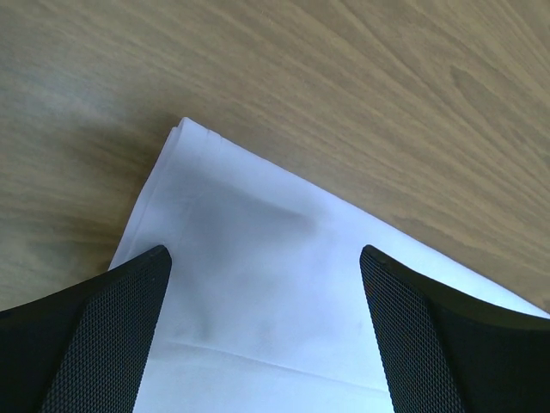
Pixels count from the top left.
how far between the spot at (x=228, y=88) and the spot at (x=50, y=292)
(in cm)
About 11.6 centimeters

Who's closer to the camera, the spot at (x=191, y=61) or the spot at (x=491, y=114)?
The spot at (x=191, y=61)

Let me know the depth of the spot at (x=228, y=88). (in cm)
About 15.1 centimeters

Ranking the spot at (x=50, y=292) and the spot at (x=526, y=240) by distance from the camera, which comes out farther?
The spot at (x=526, y=240)

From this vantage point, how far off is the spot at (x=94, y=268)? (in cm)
About 14.4 centimeters

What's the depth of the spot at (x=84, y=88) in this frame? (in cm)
About 13.1 centimeters

